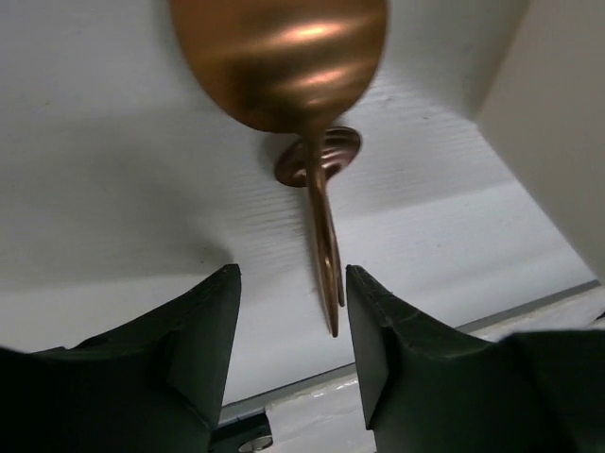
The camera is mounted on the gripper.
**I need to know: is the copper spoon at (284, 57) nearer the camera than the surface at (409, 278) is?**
yep

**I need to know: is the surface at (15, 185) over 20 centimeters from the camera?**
nope

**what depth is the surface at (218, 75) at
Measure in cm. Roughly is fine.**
9 centimeters

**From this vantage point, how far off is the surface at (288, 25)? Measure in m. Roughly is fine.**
0.08 meters

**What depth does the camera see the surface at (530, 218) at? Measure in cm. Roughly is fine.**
21 centimeters

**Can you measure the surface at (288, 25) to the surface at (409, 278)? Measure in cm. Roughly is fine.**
16 centimeters

